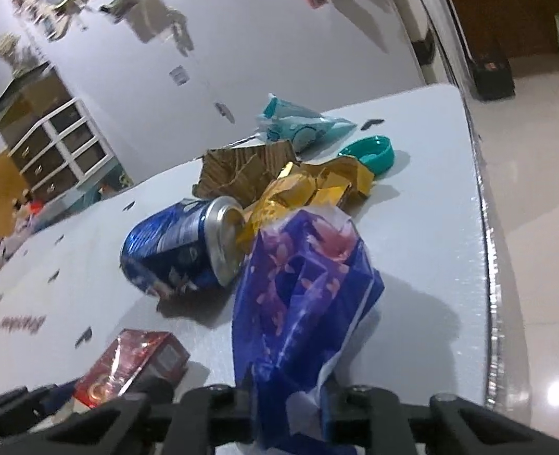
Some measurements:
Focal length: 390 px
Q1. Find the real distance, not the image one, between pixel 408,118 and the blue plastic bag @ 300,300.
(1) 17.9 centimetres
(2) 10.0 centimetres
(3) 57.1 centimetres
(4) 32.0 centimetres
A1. 4

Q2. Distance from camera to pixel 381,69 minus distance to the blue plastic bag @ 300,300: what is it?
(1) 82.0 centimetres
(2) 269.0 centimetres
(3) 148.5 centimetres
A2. 1

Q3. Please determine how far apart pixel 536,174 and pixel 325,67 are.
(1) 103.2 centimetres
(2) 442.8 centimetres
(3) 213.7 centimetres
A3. 1

